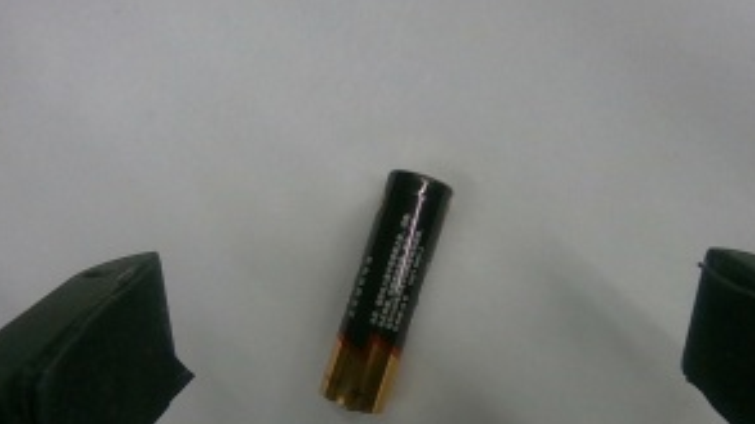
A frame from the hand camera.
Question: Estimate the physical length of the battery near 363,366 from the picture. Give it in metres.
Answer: approximately 0.049 m

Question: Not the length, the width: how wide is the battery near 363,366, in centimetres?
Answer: approximately 1.4 cm

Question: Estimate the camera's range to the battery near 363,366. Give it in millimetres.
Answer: approximately 115 mm

